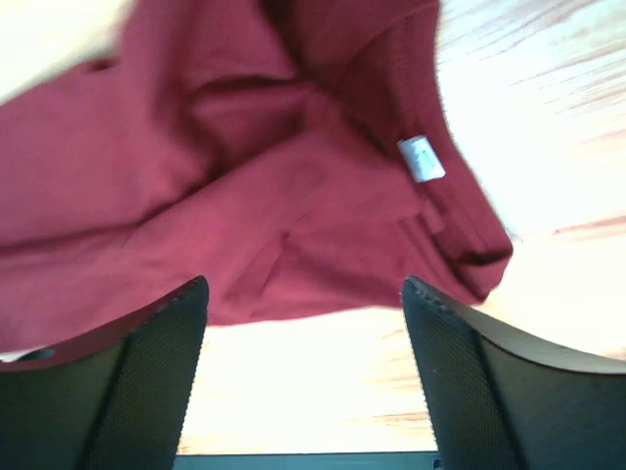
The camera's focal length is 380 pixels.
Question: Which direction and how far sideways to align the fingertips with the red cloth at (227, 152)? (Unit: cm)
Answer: Left by 5.0 centimeters.

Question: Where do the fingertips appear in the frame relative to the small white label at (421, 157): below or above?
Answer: Below.

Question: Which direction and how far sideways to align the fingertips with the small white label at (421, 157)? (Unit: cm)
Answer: Right by 6.3 centimeters.

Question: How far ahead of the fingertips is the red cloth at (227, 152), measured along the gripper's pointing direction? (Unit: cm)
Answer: 11.2 centimeters.

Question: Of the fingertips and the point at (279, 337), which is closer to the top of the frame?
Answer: The fingertips.

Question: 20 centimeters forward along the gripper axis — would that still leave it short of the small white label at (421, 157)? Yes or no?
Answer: No.

